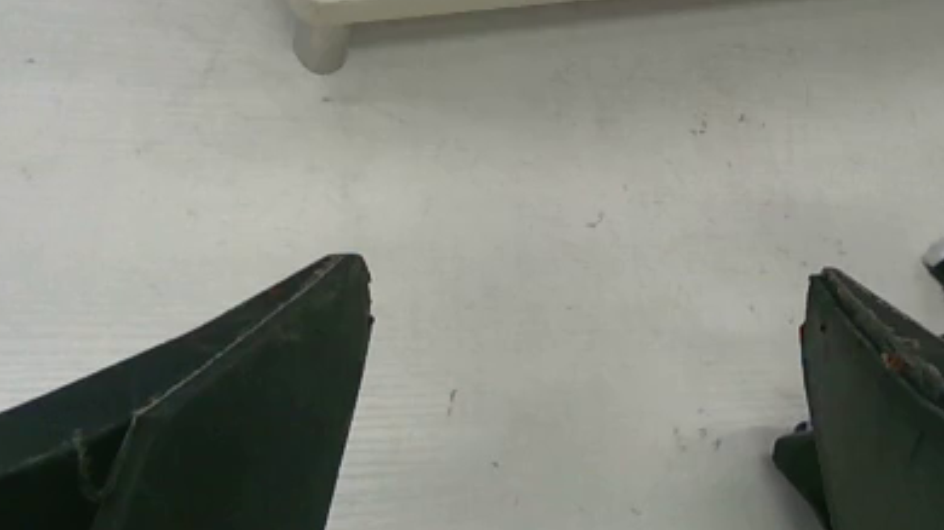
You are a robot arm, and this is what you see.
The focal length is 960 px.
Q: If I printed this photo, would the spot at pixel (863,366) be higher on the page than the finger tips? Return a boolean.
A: False.
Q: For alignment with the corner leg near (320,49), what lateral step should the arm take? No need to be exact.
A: Roughly 12 cm to the left.
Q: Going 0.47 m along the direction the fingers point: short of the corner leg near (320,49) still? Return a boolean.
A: false
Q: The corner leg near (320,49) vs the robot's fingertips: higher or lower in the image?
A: The corner leg near (320,49) is higher in the image.
